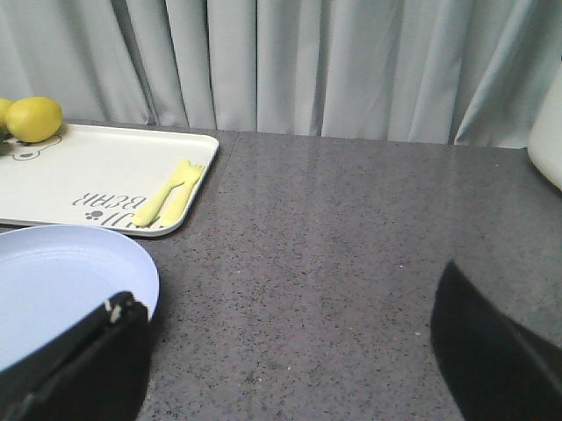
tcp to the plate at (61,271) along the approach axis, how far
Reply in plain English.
To be level with the plate at (61,271), the gripper must still advance 28 centimetres.
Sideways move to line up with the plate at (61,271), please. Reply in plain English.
Laterally, the plate at (61,271) lies away from the gripper tips by 22 centimetres left.
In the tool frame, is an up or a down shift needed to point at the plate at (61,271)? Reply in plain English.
To aim directly at the plate at (61,271), the end effector must shift, in its own frame, down.
